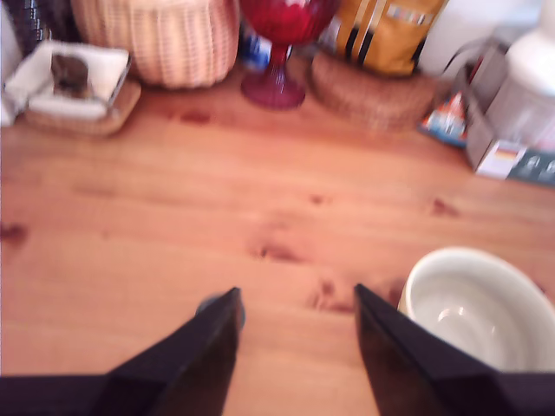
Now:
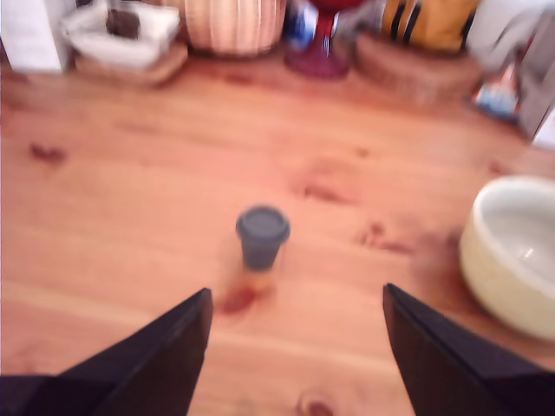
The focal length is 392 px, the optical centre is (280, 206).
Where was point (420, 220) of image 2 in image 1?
[367, 274]
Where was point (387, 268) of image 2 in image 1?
[335, 331]
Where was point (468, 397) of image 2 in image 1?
on the gripper
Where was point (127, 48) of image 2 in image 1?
[77, 106]
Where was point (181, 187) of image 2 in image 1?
[142, 259]
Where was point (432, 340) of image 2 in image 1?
on the gripper
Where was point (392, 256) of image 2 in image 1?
[341, 317]
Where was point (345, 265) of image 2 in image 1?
[298, 333]
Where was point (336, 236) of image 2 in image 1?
[290, 300]
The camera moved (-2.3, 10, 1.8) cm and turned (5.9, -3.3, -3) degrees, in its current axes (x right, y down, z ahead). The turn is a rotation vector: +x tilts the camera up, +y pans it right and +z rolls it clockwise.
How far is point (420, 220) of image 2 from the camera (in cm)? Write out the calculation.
Match in image 1: (367, 274)
Lens distortion: small
Corrected for the turn = (367, 274) rotated by (-5.9, 3.3, 3) degrees = (389, 323)
Disparity in y = 323 - 220 = 103 px
Pixels from centre = 323 - 206 = 117 px
Depth = (focal length × move down - pixels from centre × move ahead) / disparity = (392 × 10 - 117 × 1.8) / 103 = (3920 - 210.6) / 103 = 3709.4 / 103 = 36.0 cm
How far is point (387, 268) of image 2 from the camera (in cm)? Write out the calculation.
Match in image 1: (335, 331)
Lens distortion: small
Corrected for the turn = (335, 331) rotated by (-5.9, 3.3, 3) degrees = (353, 382)
Disparity in y = 382 - 268 = 114 px
Pixels from centre = 382 - 206 = 176 px
Depth = (focal length × move down - pixels from centre × move ahead) / disparity = (392 × 10 - 176 × 1.8) / 114 = (3920 - 316.8) / 114 = 3603.2 / 114 = 31.6 cm
